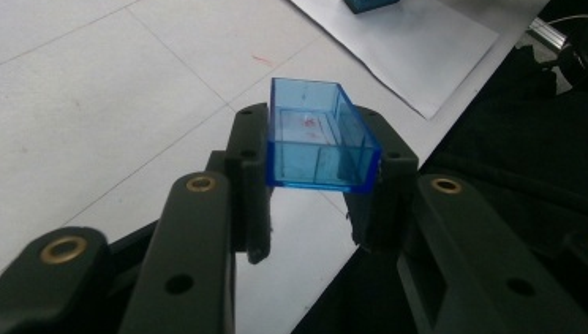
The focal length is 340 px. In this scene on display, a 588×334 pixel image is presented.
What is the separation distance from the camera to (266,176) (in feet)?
0.285

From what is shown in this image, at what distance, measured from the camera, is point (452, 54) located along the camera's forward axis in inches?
10.36

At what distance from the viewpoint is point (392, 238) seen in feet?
0.306

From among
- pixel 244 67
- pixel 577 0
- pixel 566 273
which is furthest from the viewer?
pixel 577 0

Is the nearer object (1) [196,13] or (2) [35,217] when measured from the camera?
(2) [35,217]

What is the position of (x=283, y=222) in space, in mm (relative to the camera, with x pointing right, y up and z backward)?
(-6, -29, -179)

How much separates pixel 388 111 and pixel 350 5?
88mm

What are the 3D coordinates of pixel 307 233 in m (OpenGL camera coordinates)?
(0.007, -0.035, -0.180)

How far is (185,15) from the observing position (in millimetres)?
219

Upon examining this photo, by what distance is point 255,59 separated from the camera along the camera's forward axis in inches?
8.61

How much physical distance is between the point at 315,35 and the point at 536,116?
197 mm

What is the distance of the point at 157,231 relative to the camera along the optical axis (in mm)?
64

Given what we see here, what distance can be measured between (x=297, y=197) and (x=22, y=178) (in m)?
0.133

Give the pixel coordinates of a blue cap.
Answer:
[321, 140]

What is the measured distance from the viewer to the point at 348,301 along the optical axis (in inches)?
6.76

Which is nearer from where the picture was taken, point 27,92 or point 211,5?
point 27,92

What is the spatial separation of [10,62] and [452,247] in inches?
8.81

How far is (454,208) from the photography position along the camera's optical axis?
74 mm
